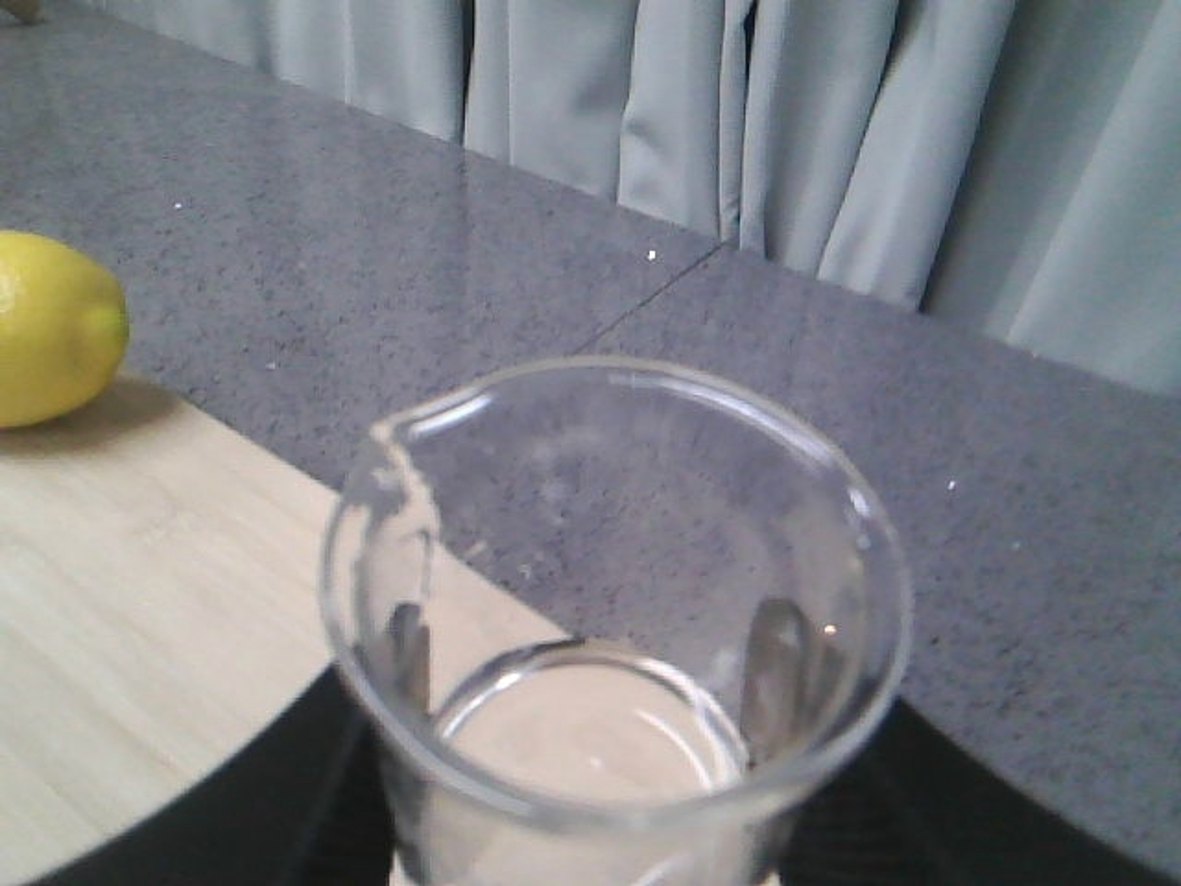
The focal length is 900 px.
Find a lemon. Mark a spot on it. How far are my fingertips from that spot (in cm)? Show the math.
Where the fingertips would meet: pixel (602, 668), depth ≈ 11.7 cm
Lemon: pixel (63, 309), depth ≈ 28.5 cm
Ahead = object depth - fingertip depth = 28.5 - 11.7 = 16.8 cm
Right of the fingertips ≈ -16.8 cm
Down from the fingertips ≈ -6.7 cm
Total distance = √(ahead² + right² + down²) = √(16.8² + (-16.8)² + (-6.7)²) = 24.7 cm
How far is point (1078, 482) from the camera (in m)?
0.395
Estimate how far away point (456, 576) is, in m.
0.106
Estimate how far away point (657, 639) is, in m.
0.114
